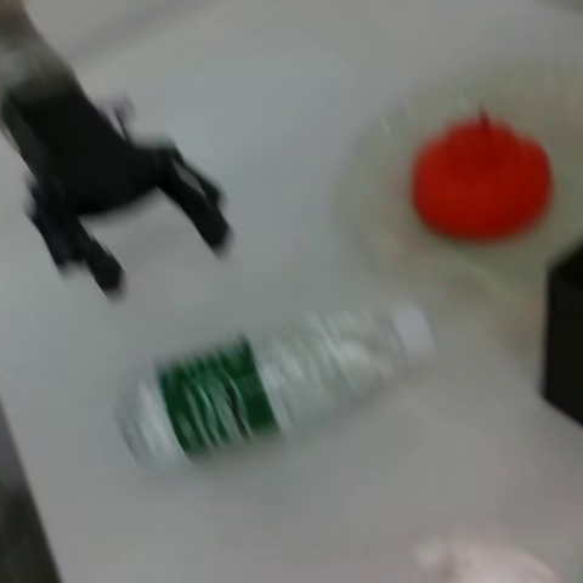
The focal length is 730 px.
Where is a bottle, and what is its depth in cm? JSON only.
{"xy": [208, 401], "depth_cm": 40.2}
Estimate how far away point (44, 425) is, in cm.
49.5
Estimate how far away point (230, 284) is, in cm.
53.6
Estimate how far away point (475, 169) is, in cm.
46.2
